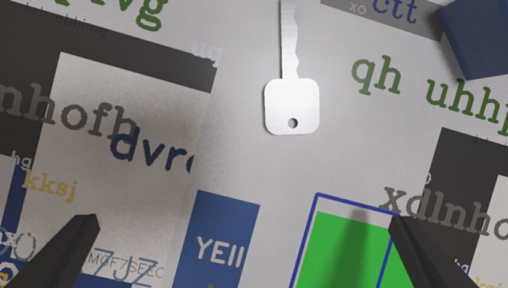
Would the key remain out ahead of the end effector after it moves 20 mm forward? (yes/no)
yes
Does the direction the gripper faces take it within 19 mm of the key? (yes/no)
no
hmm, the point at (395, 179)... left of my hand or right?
right
